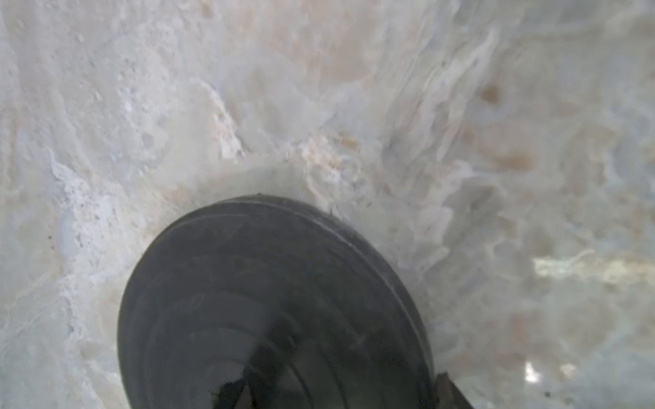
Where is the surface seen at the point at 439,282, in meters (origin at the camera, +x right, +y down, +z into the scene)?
(0.033, 0.022, 0.096)

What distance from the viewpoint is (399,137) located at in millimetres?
94

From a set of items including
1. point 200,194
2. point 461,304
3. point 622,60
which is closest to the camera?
point 622,60

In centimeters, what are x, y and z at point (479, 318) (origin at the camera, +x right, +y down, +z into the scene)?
(4.5, 3.1, 9.4)

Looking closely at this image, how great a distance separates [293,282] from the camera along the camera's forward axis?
9.4 cm

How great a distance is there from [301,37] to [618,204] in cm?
9.5

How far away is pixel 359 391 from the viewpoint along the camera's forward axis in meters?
0.091

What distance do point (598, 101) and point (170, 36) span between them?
5.00 inches

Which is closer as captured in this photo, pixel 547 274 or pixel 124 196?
pixel 547 274

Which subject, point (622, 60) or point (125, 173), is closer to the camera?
point (622, 60)

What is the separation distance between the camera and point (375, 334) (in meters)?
0.090

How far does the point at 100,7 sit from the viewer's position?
121 mm

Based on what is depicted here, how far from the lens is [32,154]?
145mm

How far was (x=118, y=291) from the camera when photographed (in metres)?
0.141

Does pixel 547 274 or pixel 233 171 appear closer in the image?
pixel 547 274

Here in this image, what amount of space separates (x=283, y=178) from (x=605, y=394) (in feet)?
0.359

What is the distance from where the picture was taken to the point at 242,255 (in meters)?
0.100

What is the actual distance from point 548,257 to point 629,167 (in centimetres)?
2.8

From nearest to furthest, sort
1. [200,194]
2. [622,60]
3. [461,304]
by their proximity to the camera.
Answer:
[622,60], [461,304], [200,194]

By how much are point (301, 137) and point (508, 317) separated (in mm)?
79

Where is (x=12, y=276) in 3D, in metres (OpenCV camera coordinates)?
(-0.146, 0.031, 0.163)

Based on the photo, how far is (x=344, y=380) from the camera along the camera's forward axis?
91mm
